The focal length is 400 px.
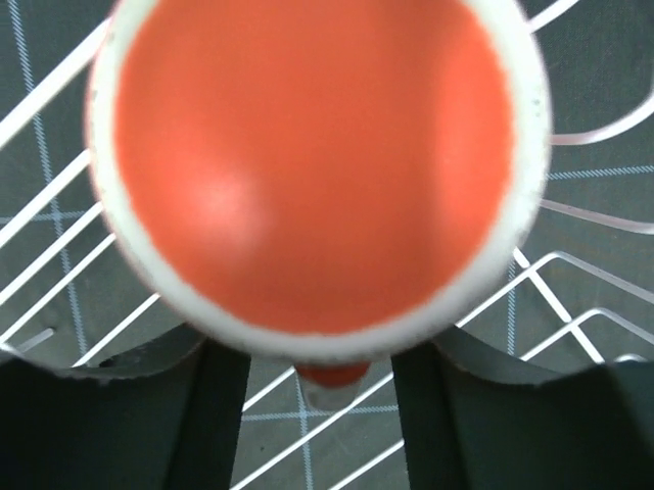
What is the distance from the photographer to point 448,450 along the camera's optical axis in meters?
0.075

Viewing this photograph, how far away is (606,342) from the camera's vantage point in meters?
0.193

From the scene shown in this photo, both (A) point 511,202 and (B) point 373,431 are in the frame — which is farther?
(B) point 373,431

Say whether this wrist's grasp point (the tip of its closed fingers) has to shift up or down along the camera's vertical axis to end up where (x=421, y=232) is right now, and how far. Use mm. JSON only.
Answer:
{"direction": "up", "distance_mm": 20}

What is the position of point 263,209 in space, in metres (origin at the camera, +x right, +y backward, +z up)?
(-0.008, -0.051, 0.004)

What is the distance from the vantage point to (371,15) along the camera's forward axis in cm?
4.7

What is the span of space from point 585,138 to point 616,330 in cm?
9.4

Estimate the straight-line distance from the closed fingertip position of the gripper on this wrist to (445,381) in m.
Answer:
0.077

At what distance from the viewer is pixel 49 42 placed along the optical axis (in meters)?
0.172

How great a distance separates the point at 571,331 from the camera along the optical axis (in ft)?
0.621

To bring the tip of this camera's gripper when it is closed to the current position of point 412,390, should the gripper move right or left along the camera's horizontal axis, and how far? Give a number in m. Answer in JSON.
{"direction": "right", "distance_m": 0.025}

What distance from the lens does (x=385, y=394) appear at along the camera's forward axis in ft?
0.651

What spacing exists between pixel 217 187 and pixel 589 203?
0.189 meters

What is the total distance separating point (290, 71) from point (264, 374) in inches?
6.82

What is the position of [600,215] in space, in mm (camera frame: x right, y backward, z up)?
(126, -183, 13)

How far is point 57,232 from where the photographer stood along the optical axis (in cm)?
18.6

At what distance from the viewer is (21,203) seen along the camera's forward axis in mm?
183

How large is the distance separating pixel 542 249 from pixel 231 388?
0.152m

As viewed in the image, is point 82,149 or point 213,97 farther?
point 82,149

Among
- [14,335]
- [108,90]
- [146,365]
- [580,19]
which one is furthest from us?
[14,335]

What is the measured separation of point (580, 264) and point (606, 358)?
0.166 ft

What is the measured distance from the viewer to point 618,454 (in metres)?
0.037

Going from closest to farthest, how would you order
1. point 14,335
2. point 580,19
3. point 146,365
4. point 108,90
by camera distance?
1. point 108,90
2. point 146,365
3. point 580,19
4. point 14,335

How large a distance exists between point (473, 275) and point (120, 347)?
0.192 meters

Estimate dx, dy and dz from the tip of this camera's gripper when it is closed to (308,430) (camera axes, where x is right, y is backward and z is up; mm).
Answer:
(-8, -53, -76)

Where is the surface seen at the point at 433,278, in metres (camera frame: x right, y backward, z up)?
(0.014, -0.053, -0.004)

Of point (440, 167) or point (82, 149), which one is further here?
point (82, 149)
